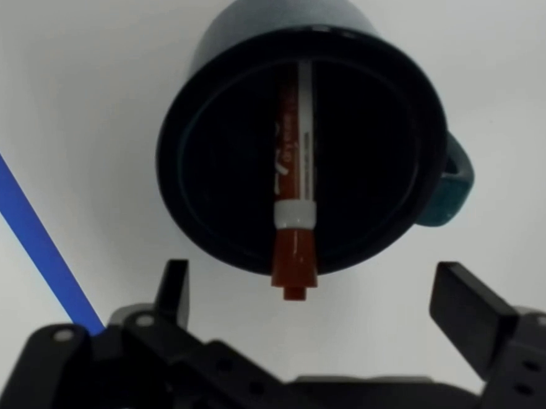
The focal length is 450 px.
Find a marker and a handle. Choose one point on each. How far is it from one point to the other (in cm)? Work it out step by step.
Marker: pixel (294, 276), depth ≈ 17.3 cm
Handle: pixel (456, 181), depth ≈ 17.8 cm
Gap in the image plane ≈ 7.4 cm
Depth gap = 17.8 − 17.3 = 0.5 cm
Straight-line distance = √(gap in the image plane² + depth gap²) = √(7.4² + 0.5²) = 7.4 cm
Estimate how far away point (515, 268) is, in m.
0.30
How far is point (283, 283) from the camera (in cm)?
17.3
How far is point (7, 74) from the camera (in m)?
0.24
